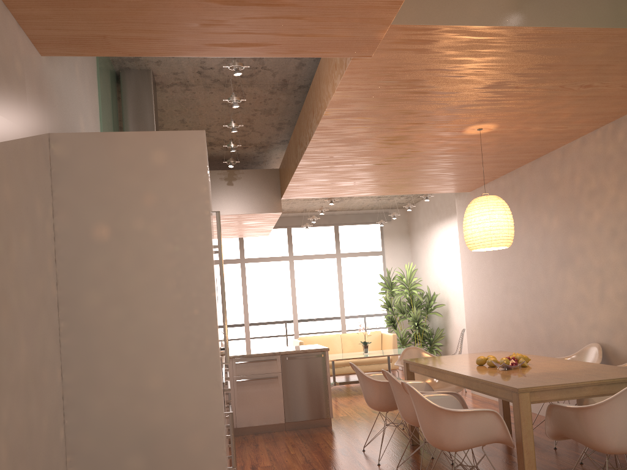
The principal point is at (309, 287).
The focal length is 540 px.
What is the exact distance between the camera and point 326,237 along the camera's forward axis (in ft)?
37.9

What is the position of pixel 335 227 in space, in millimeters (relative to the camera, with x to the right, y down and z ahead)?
(564, -1275, 11572)

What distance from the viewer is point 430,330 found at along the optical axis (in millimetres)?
10283

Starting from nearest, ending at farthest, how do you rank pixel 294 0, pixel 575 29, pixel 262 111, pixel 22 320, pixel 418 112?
pixel 22 320, pixel 294 0, pixel 575 29, pixel 418 112, pixel 262 111

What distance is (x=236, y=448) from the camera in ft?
18.1

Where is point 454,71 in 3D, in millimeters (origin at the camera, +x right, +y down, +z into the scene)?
(913, -1359, 3396)

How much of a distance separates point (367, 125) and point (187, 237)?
7.42 feet

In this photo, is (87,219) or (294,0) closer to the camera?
(294,0)

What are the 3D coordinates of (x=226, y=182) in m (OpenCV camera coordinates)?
(-1.05, -1.34, 6.85)

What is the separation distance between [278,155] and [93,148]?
4.69 metres

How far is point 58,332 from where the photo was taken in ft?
8.13

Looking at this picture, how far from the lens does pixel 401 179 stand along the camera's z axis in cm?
632

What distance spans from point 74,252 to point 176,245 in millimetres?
463

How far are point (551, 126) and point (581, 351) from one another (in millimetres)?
2107

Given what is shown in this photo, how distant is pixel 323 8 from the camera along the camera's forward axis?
2.26m

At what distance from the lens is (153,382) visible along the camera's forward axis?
100 inches

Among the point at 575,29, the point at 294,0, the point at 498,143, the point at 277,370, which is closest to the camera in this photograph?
the point at 294,0

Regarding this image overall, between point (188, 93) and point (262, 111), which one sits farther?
point (262, 111)

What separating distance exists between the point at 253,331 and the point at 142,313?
8.69m

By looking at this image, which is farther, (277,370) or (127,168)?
(277,370)

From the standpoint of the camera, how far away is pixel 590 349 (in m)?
5.04

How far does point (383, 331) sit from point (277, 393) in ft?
19.2

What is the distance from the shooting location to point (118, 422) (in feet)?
8.25
